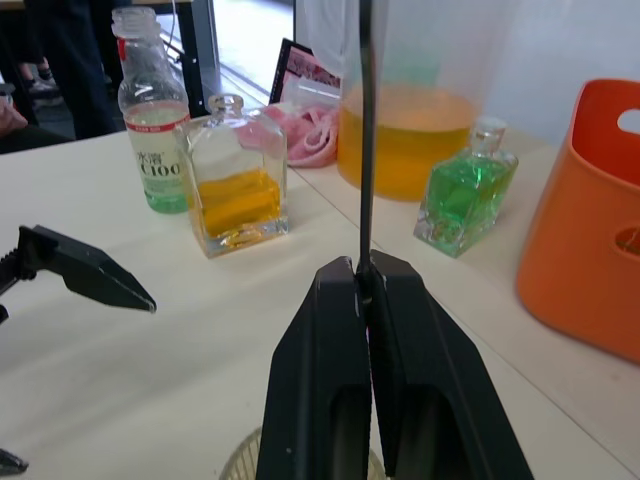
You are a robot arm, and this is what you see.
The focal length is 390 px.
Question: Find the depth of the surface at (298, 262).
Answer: 38.7 centimeters

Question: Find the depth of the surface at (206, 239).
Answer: 37.2 centimeters

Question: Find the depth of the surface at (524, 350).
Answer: 31.8 centimeters

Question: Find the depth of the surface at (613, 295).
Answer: 27.9 centimeters

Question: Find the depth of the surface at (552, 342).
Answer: 32.5 centimeters

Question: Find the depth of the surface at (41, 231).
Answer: 19.1 centimeters

